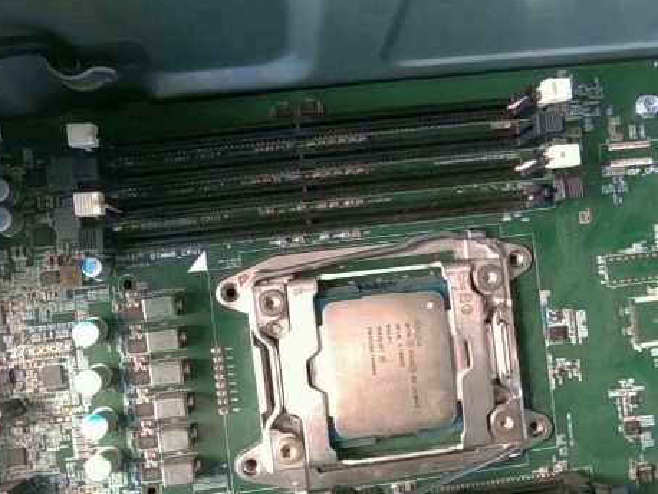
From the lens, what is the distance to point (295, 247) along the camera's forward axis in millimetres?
184

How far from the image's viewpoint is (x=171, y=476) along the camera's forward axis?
169 mm

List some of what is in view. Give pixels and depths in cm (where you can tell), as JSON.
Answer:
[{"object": "thin silvery cpu cover", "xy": [306, 409], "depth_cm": 17.3}, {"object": "thin wire locking lever", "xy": [467, 477]}, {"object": "flat square silver-grey cpu", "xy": [385, 358], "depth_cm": 17.5}]

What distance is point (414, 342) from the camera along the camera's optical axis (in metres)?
0.176

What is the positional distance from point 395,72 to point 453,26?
0.030 m

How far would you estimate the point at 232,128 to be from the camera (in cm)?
18.4

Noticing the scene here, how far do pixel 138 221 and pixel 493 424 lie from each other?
129 mm

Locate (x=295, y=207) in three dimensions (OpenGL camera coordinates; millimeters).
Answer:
(-11, 12, -184)

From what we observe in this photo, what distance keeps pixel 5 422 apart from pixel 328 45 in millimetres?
152

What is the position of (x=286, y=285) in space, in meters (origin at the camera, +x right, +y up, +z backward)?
(-0.013, -0.012, -0.177)

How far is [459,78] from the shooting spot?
0.192m

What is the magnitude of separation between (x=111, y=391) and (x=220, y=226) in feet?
0.206

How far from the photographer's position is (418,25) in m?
0.160

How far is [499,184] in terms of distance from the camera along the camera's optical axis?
7.39 inches

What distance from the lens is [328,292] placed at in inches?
7.06
